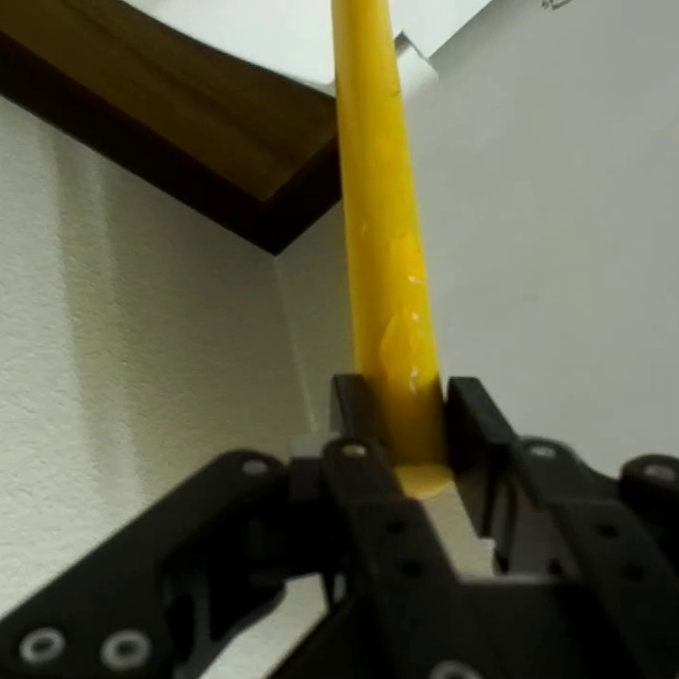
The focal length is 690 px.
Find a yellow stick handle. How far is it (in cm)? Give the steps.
Location: (387, 274)
Edges: (347, 252), (419, 242)
Size in pixels = √((419 - 347)² + (252 - 242)²) = 73 px
Physical size ≈ 2.0 cm
Depth = focal length · physical size / size in pixels = 690 · 2.0 / 73 = 18.9 cm
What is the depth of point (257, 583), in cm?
12.1
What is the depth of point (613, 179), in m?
0.35
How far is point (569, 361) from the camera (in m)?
0.34
